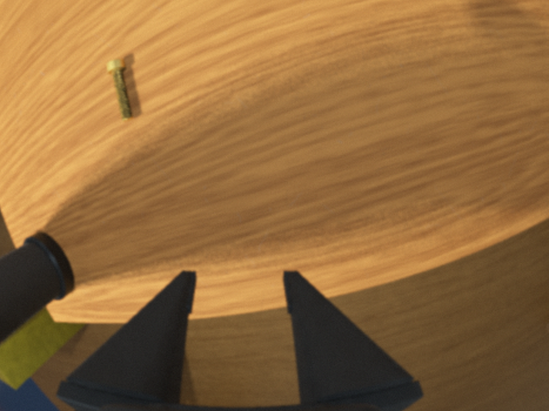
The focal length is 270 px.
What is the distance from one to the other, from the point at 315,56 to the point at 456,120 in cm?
11.1

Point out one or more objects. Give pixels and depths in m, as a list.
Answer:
- bolt (121,87): 0.174 m

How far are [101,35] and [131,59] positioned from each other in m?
0.046

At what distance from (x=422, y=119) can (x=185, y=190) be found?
18.4 centimetres

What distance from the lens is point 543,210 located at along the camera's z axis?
0.167 meters

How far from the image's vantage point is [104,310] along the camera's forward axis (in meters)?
0.261

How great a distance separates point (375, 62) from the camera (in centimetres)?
16.0

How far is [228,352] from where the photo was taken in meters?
1.356

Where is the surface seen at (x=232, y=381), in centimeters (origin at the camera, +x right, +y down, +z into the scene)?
(-23.0, 108.9, 143.5)

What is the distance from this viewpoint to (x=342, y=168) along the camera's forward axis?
0.184 meters

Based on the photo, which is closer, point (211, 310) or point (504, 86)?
point (504, 86)

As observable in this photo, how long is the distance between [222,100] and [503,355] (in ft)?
7.034

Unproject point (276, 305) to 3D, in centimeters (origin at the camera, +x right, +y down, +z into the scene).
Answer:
(0.3, 8.6, 22.3)

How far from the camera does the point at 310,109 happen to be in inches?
6.89

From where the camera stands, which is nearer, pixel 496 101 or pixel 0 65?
pixel 496 101

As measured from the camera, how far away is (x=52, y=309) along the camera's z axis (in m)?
0.287

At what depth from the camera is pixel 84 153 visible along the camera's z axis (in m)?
0.205
